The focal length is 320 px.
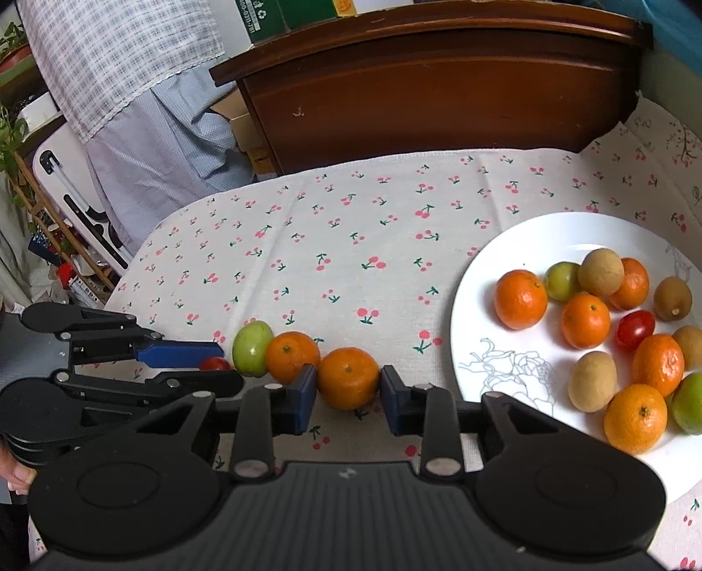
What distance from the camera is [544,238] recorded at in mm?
193

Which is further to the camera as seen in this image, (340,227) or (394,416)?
(340,227)

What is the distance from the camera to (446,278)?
0.209m

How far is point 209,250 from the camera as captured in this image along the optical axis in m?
0.315

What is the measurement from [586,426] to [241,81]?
0.460 m

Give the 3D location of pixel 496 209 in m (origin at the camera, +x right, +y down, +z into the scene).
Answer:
(0.120, -0.069, 0.237)

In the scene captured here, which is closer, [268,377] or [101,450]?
[101,450]

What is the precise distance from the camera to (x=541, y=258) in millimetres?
187

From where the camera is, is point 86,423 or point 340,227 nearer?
point 86,423

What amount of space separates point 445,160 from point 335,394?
0.853ft

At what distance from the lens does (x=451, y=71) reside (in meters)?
0.252

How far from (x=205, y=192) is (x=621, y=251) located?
0.628 meters

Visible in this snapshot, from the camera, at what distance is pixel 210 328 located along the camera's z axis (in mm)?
240

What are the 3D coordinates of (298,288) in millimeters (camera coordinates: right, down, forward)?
(-35, -5, 240)

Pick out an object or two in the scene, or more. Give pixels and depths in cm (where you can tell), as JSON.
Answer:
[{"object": "orange", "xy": [348, 378], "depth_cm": 13.5}, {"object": "plate", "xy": [492, 281]}]

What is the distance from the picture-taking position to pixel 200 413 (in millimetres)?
76

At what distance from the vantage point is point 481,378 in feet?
0.480

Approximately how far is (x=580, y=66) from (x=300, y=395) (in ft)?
1.167
